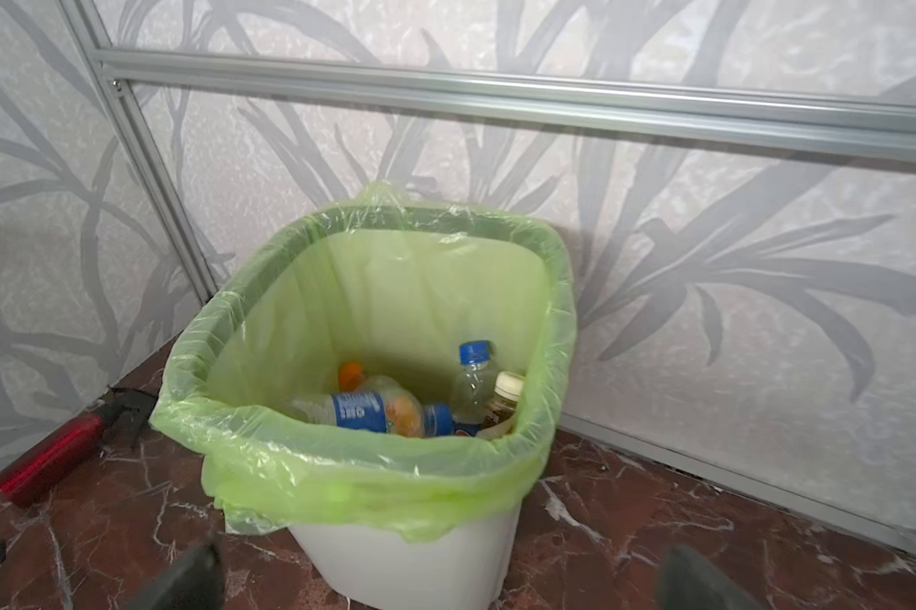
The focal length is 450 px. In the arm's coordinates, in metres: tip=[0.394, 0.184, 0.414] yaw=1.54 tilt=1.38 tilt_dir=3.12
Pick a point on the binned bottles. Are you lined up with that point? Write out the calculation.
Binned bottles: at (379, 412)
Going straight down, the gripper lands: below the image
Error right in the image ≈ -0.061 m
Error up in the image ≈ 0.226 m
Image right, in the arm's axes = (cos(yaw), sin(yaw)) = (cos(1.54), sin(1.54)) = (0.031, 1.000)
Image up, in the arm's axes = (-sin(yaw), cos(yaw)) = (-1.000, 0.031)
Move = error right · image right + error up · image up = -0.061 · (0.031, 1.000) + 0.226 · (-1.000, 0.031) = (-0.228, -0.054) m
Goal = tip + move = (0.394, 0.184) + (-0.228, -0.054) = (0.166, 0.130) m
Length of the move = √((-0.228)² + (-0.054)²) = 0.234 m
Lined up (within 0.02 m)? 0.234 ≥ 0.02, so no
